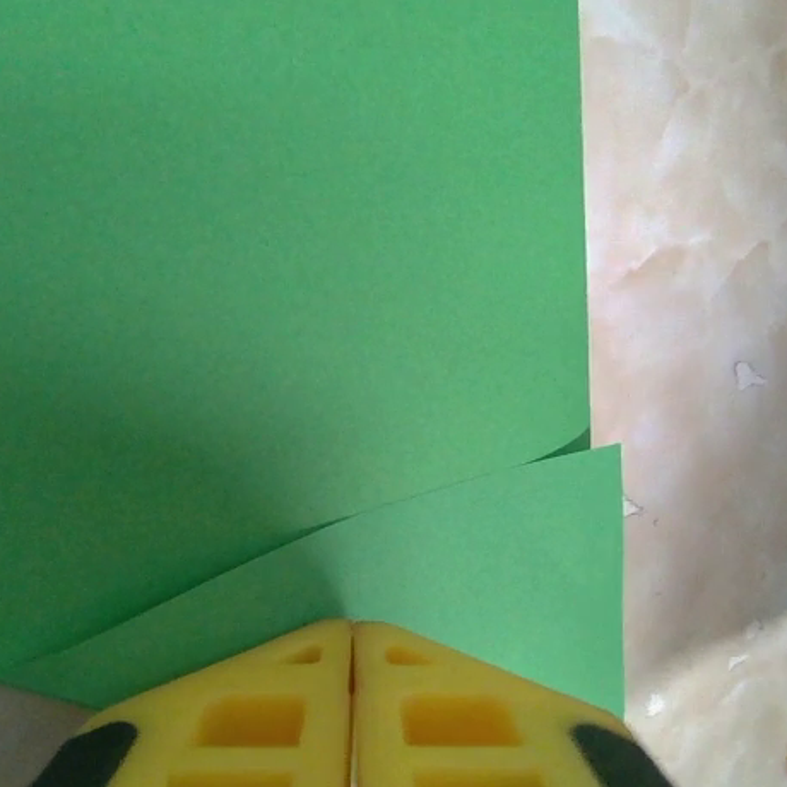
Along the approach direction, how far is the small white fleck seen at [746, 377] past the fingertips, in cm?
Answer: Something like 7.5 centimeters.
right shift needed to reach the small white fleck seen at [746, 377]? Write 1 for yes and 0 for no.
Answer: 1
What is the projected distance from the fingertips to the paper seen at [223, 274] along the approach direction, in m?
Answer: Around 0.006 meters forward.
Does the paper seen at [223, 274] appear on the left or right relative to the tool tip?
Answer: left
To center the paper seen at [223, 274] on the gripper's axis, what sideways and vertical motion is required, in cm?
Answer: It's 1.5 centimeters left and 5.2 centimeters up.
